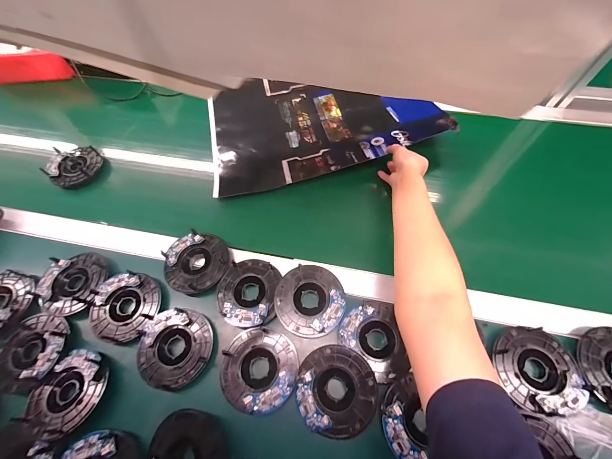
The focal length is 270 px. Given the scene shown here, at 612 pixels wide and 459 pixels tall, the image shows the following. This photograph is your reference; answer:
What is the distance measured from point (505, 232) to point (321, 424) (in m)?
0.75

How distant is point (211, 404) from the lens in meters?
0.37

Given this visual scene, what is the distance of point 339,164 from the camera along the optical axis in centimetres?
51.0

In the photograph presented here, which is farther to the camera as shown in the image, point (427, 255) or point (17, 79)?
point (17, 79)

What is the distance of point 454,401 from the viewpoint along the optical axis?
8.13 inches

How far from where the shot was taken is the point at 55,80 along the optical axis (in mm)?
742

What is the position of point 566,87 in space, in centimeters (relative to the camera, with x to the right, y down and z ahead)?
(52.8, -28.7, 55.4)

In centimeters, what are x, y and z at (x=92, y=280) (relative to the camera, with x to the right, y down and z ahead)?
(-34.2, 8.2, 43.7)

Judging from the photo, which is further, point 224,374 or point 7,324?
point 7,324

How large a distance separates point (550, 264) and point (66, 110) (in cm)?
144.8

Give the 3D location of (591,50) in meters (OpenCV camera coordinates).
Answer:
(0.267, -0.168, 0.256)

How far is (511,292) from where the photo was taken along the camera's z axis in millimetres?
748

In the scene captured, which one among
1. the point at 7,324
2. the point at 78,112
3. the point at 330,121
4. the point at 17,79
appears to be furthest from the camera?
the point at 78,112

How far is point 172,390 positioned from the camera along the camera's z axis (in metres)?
0.36

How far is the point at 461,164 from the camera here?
895mm

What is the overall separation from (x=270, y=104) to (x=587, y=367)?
70.5cm

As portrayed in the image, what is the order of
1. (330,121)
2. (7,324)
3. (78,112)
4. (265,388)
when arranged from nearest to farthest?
(265,388), (7,324), (330,121), (78,112)

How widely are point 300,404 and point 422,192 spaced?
1.060ft

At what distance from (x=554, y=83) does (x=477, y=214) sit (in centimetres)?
63.5

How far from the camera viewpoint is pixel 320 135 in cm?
57.1

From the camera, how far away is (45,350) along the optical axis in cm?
37.8

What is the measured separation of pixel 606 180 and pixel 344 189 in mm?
590

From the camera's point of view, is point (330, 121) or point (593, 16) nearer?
point (593, 16)
